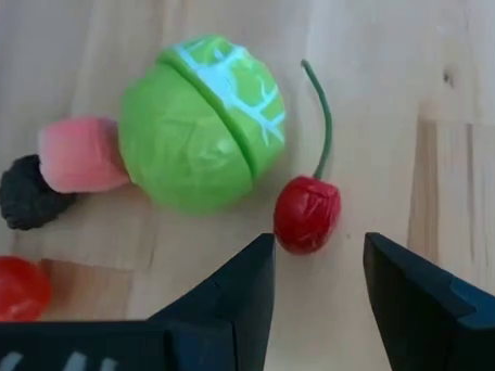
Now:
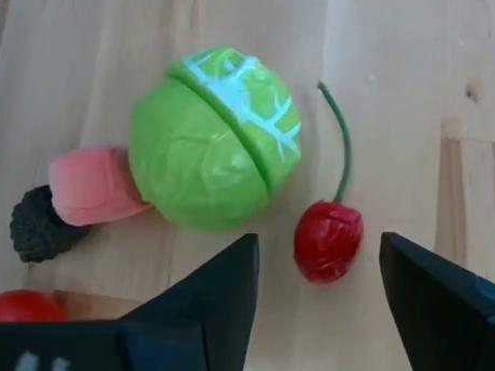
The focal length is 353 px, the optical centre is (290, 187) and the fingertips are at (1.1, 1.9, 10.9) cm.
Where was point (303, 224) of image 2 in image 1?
[283, 197]
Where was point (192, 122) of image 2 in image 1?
[180, 106]
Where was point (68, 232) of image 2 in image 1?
[55, 200]
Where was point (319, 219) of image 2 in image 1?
[299, 193]
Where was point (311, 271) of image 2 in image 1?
[289, 243]
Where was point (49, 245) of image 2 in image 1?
[36, 213]
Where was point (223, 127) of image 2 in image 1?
[210, 112]
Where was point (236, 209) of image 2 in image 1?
[220, 193]
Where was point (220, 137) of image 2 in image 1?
[207, 121]
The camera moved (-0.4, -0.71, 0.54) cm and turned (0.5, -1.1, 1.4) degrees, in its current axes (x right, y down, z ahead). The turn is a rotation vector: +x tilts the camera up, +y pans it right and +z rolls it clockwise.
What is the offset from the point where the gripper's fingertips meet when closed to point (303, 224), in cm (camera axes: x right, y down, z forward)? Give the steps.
Same point in image 1: (283, 197)
Lens distortion: small
With the camera's turn undone = (283, 197) rotated by (-0.5, 1.1, -1.4) degrees = (290, 200)
Shift in y = 200 - 224 = -24 px
Pixels from centre = 200 - 187 = 13 px
Depth = (focal length * move down - pixels from centre * move ahead) / shift = (353 * (-0.71) - 13 * 0.54) / (-24) = (-250.63 - 7.02) / (-24) = -257.65 / (-24) = 10.7 cm
Right of the camera = (x - centre x) * depth / focal length = (303 - 290) * 10.7 / 353 = 0.4 cm
Down from the camera = (y - centre y) * depth / focal length = (224 - 187) * 10.7 / 353 = 1.1 cm
Offset = (right, down, depth) - fingertips = (0.4, 1.1, 10.7) - (1.1, 1.9, 10.9) = (-0.7, -0.8, -0.2) cm
If I closed now, would that point be between the fingertips? yes
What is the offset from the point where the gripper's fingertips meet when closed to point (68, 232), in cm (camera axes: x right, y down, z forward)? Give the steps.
Same point in image 1: (55, 200)
Lens distortion: small
With the camera's turn undone = (55, 200) rotated by (-0.5, 1.1, -1.4) degrees = (65, 208)
Shift in y = 208 - 232 = -24 px
Pixels from centre = 208 - 187 = 21 px
Depth = (focal length * move down - pixels from centre * move ahead) / shift = (353 * (-0.71) - 21 * 0.54) / (-24) = (-250.63 - 11.34) / (-24) = -261.97 / (-24) = 10.9 cm
Right of the camera = (x - centre x) * depth / focal length = (68 - 290) * 10.9 / 353 = -6.9 cm
Down from the camera = (y - centre y) * depth / focal length = (232 - 187) * 10.9 / 353 = 1.4 cm
Offset = (right, down, depth) - fingertips = (-6.9, 1.4, 10.9) - (1.1, 1.9, 10.9) = (-8.0, -0.5, 0.0) cm
If I closed now, would that point be between the fingertips? no
